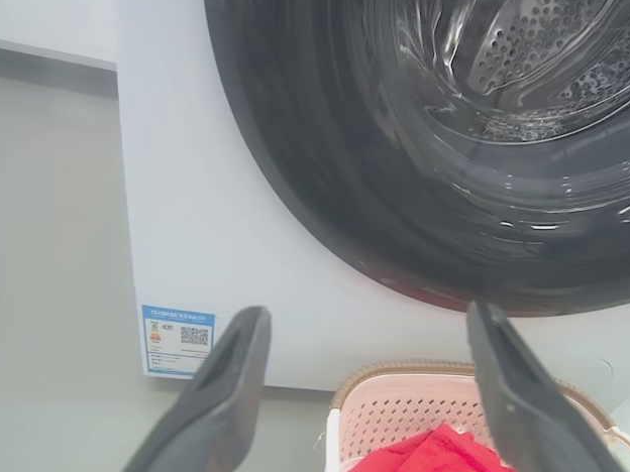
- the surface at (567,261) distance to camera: 0.36m.
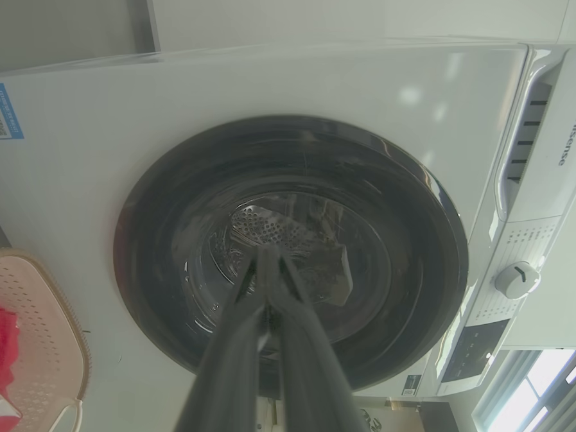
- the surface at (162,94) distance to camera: 0.36m.
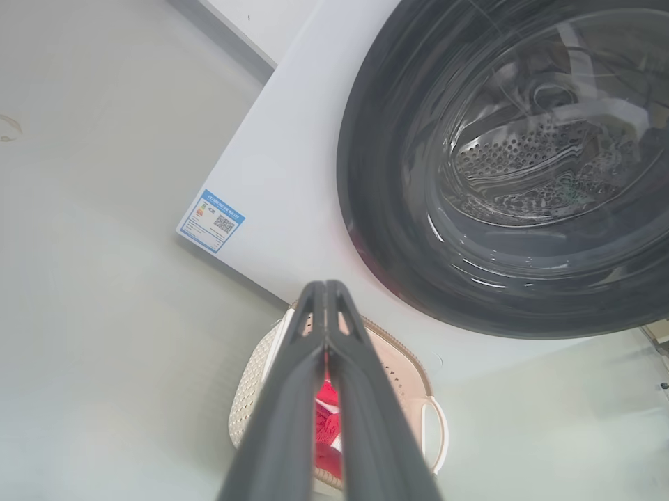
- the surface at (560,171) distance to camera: 0.40m.
